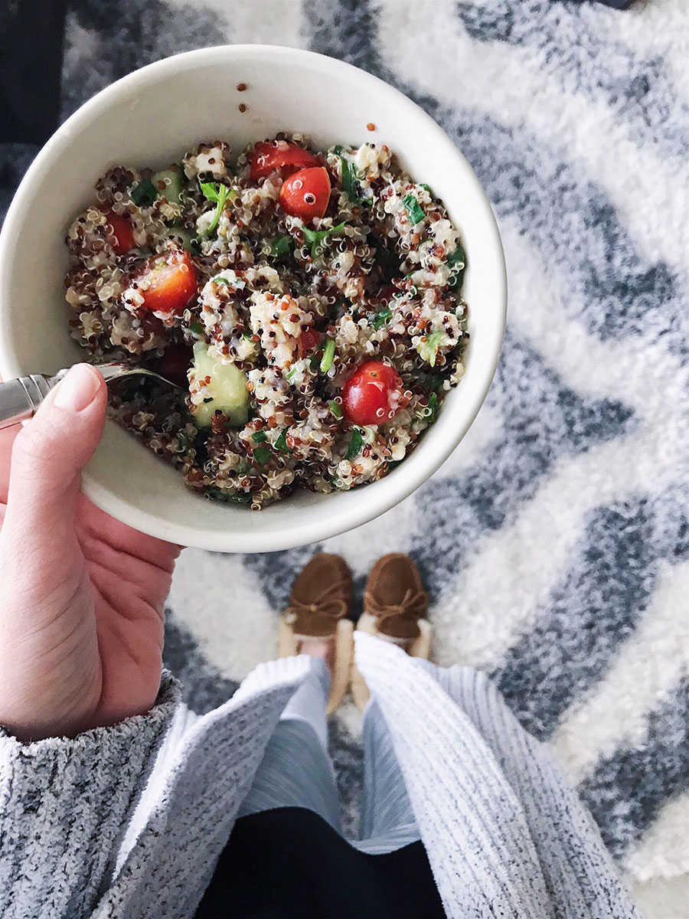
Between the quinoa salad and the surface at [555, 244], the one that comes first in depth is the quinoa salad.
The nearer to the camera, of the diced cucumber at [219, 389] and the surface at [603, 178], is the diced cucumber at [219, 389].
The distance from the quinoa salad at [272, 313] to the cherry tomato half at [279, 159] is 5.6cm.
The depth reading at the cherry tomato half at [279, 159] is 39.5cm.
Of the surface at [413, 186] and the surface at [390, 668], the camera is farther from the surface at [390, 668].
